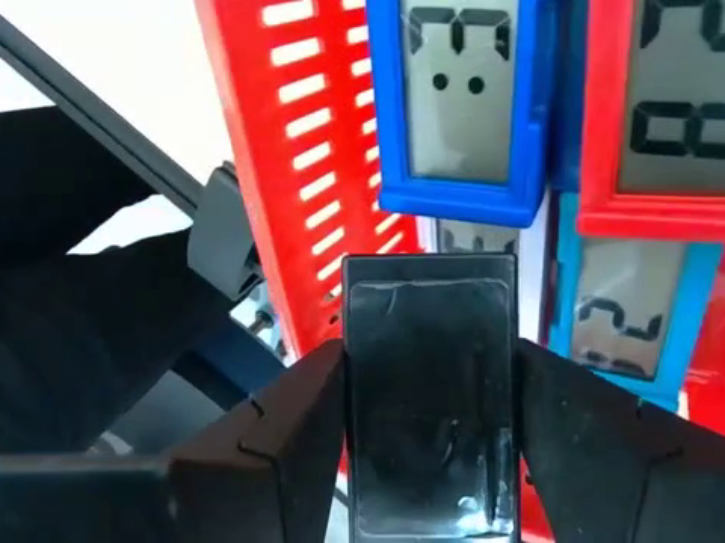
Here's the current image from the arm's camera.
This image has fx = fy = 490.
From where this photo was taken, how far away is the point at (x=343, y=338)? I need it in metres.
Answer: 0.097m.
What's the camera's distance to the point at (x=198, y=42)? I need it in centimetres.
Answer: 15.6cm.
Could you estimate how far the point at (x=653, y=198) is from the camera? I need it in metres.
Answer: 0.090m.
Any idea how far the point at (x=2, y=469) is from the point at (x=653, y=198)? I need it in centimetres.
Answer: 10.1cm.
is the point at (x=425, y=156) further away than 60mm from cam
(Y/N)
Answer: Y.
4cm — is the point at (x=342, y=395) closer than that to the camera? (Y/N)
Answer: N.
